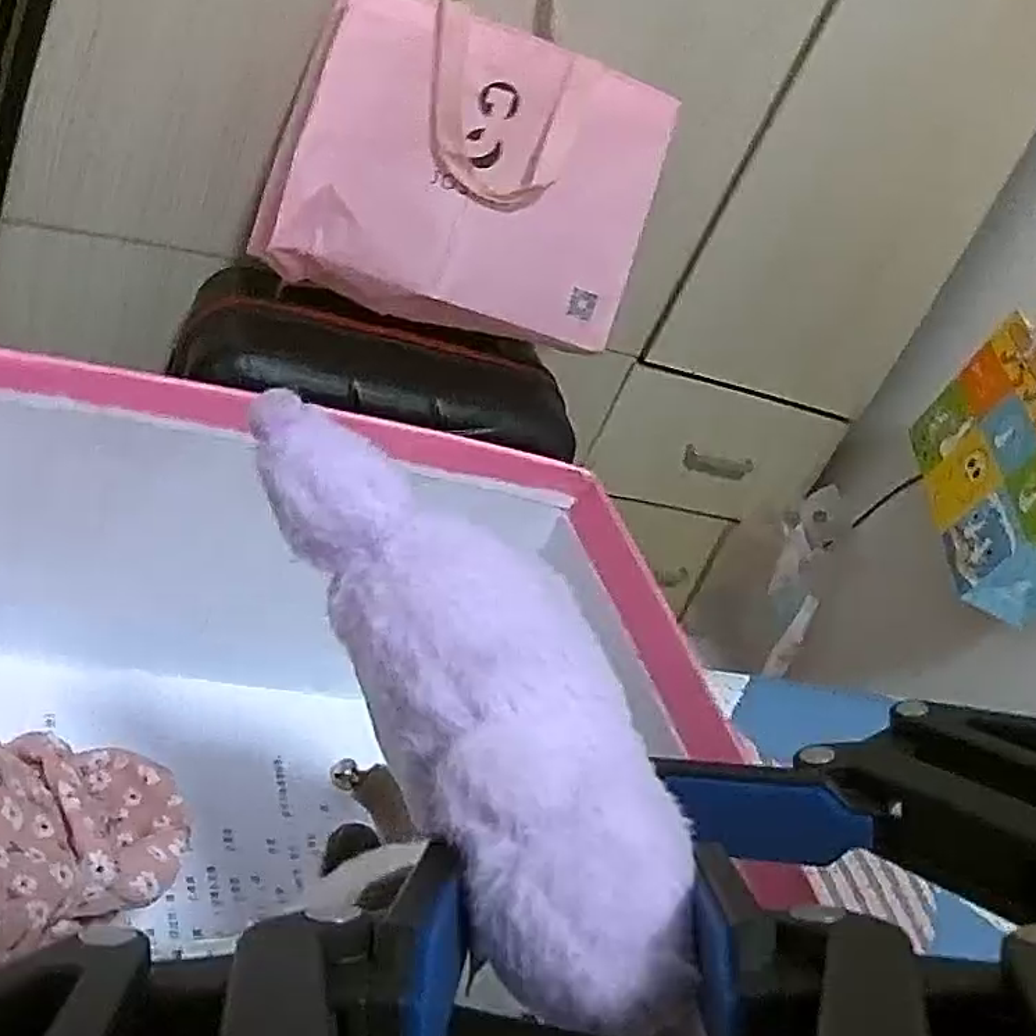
Is the purple plush toy small enough across to fit a 63 mm opening?
yes

What distance separates the purple plush toy from the camera, in millimetres? No need to be exact.
133 mm

What's the real length of the purple plush toy, longest dimension, in millimetres? No need to be exact.
87 mm

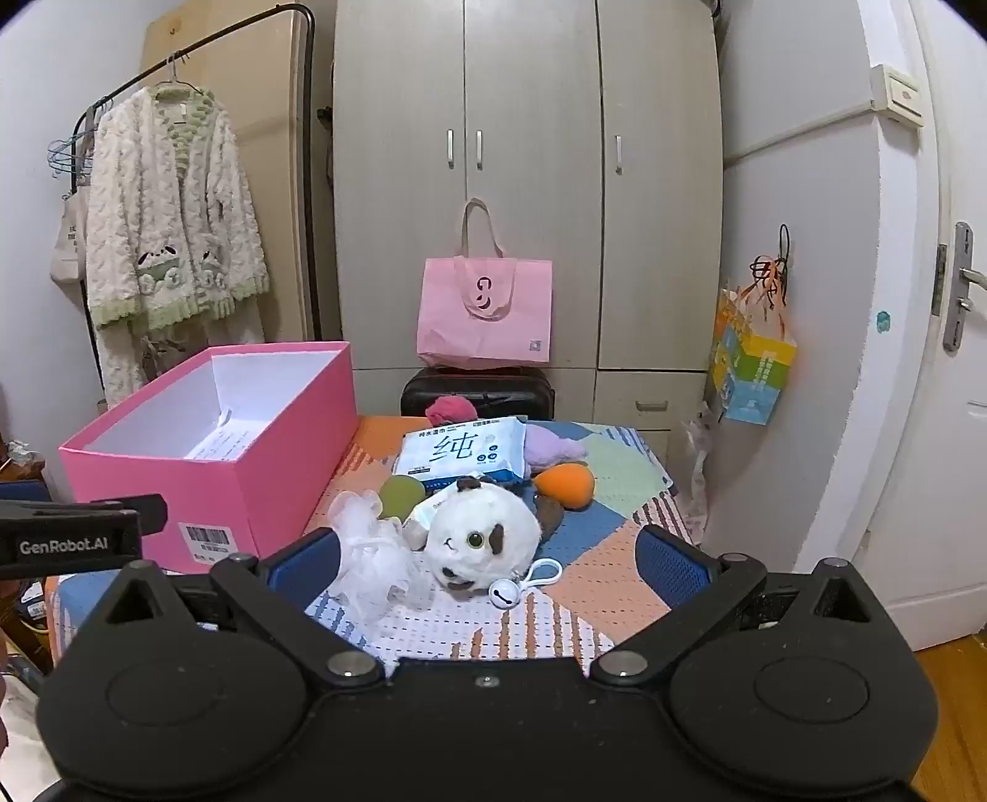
Is the white plush toy at pixel x=485, y=535 small enough across to fit a 51 mm opening?
no

What distance separates the barcode sticker at pixel x=210, y=544 from the camera, in millimetres? No need to be exact.
287 mm

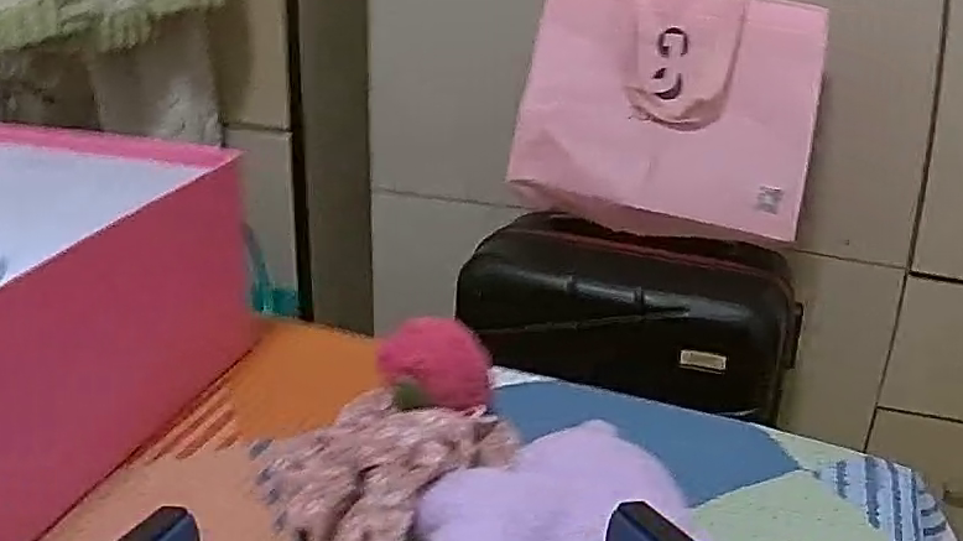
Is the red pom-pom small enough across to fit a 20 mm opening?
no

What distance separates the black suitcase from the camera, in millimetres? No need to be exact.
888 mm

